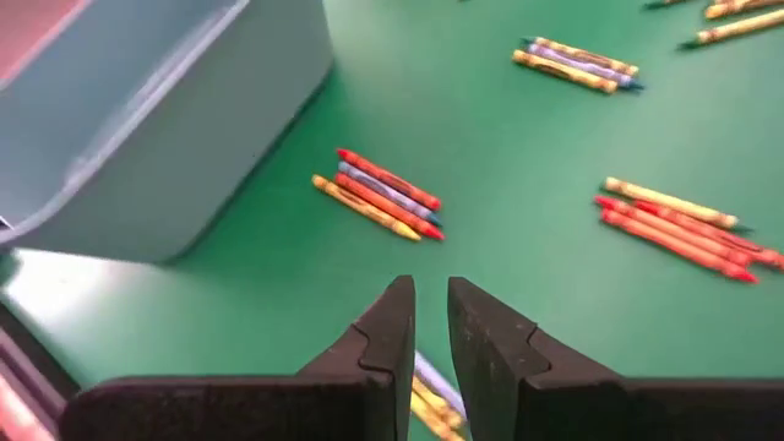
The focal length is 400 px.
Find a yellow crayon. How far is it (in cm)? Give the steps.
Pixel: (325, 185)
Endpoints: (312, 178), (419, 239)
Apparent size = √((419 - 312)² + (239 - 178)²) = 123 px
Actual size ≈ 9.5 cm
Depth = focal length × actual size / apparent size = 400 × 9.5 / 123 = 30.9 cm
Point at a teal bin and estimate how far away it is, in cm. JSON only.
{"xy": [151, 104], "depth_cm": 20.1}
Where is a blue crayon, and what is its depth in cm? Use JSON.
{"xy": [358, 175], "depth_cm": 29.8}
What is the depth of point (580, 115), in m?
0.29
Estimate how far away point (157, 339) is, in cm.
28.5
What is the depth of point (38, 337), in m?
0.30
